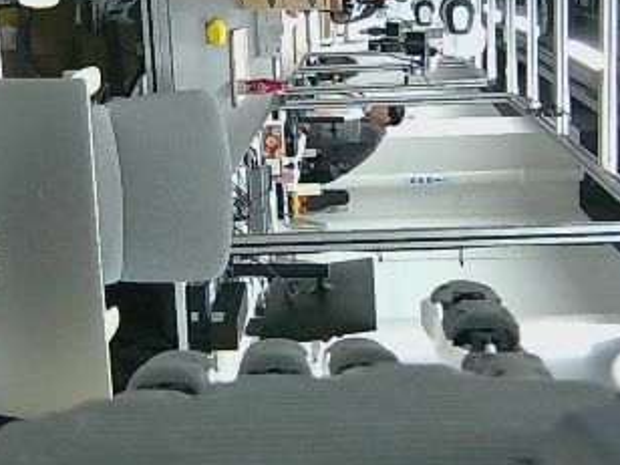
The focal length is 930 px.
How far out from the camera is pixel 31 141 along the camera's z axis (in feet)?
2.570

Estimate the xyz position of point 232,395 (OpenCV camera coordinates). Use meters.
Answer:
(-0.009, 0.019, 0.114)

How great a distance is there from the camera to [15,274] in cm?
82.7

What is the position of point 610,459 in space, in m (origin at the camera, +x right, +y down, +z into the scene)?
(0.025, 0.019, 0.082)

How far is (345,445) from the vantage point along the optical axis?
0.100 metres

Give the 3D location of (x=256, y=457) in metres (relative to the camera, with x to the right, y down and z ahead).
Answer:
(-0.006, 0.023, 0.100)

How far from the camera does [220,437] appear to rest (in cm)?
10.5

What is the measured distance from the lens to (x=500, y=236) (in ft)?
6.846

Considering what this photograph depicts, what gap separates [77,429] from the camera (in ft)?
0.357

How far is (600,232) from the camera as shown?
1.877 metres

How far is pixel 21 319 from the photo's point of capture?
0.838 m

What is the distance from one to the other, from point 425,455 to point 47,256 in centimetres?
75.7

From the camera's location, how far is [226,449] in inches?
4.04
